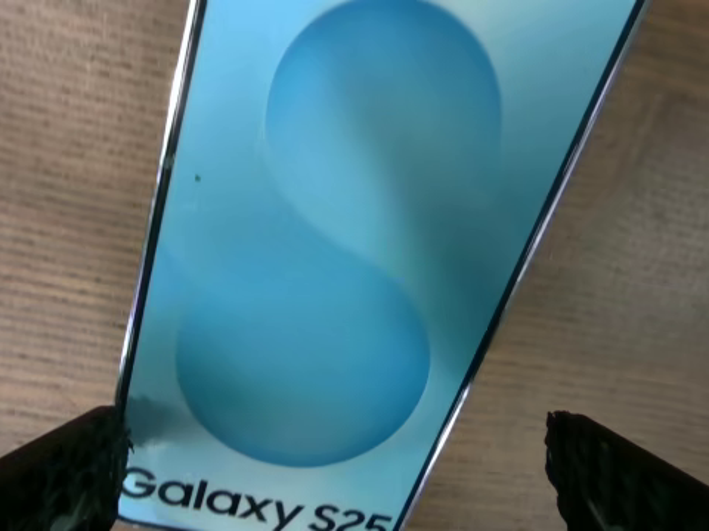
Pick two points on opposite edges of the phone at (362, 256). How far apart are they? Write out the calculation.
Physical size ≈ 7.1 cm
Endpoints: (151, 218), (514, 285)
Apparent size = √((514 - 151)² + (285 - 218)²) = 369 px
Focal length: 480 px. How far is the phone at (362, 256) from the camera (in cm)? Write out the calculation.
Depth = focal length × physical size / apparent size = 480 × 7.1 / 369 = 9.2 cm
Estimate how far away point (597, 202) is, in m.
0.101
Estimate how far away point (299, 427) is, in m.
0.103
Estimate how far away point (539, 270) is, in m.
0.106
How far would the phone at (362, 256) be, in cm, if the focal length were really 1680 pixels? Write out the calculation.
Depth = focal length × physical size / apparent size = 1680 × 7.1 / 369 = 32.3 cm
